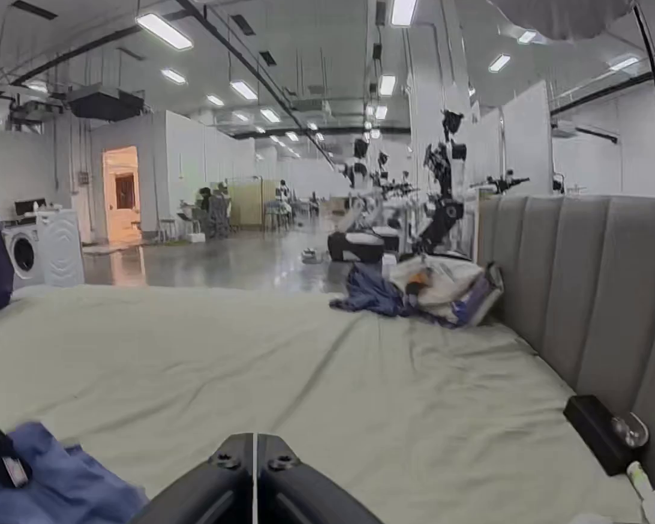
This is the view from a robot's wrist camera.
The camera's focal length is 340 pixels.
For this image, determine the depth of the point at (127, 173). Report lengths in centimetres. 676.7 centimeters
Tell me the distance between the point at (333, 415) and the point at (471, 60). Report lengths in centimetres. 825.5 centimeters
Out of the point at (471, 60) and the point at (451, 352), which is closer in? The point at (451, 352)
